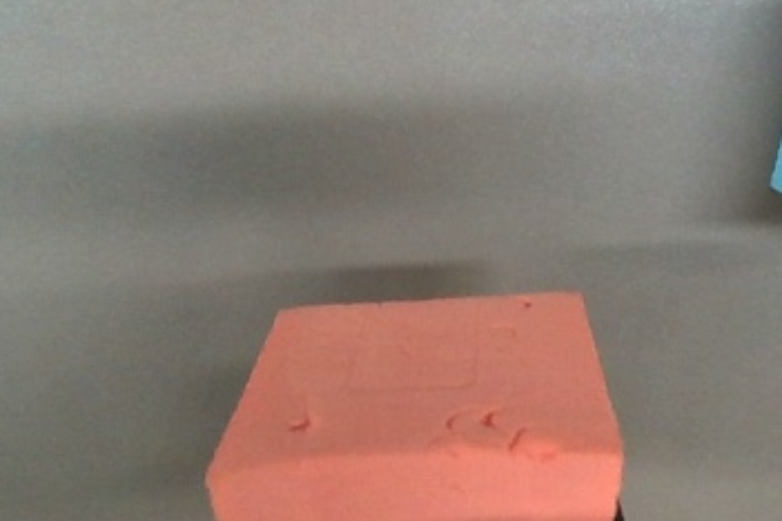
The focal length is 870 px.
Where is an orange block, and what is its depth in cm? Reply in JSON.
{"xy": [415, 473], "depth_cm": 12.5}
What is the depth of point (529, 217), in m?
0.246
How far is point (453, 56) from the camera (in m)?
0.238
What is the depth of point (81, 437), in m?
0.267
